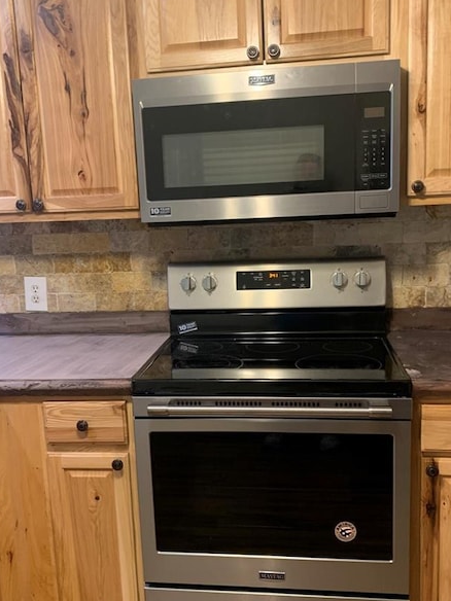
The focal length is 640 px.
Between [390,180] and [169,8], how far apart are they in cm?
82

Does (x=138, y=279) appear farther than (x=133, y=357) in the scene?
Yes

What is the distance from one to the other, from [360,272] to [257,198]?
0.46m

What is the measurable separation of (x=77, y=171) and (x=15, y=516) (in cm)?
107

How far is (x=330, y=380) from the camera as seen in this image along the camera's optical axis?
1.67 metres

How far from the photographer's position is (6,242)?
237 cm

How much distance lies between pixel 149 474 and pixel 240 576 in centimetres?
38

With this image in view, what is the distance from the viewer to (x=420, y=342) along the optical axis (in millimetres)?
2038

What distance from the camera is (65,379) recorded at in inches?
69.5

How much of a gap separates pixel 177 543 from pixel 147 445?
30 cm

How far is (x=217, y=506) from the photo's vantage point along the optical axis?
176 cm

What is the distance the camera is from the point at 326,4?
1850 mm

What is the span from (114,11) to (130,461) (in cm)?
132

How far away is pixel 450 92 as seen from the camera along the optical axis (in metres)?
1.86

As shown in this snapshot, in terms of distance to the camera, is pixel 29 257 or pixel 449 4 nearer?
pixel 449 4

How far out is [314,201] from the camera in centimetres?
187

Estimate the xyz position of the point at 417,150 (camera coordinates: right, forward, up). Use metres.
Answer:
(0.55, 1.89, 0.43)

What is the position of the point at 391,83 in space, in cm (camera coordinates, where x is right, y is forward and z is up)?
(45, 180, 59)

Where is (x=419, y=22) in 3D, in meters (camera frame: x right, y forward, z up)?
(0.54, 1.83, 0.77)

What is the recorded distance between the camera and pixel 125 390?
5.76ft
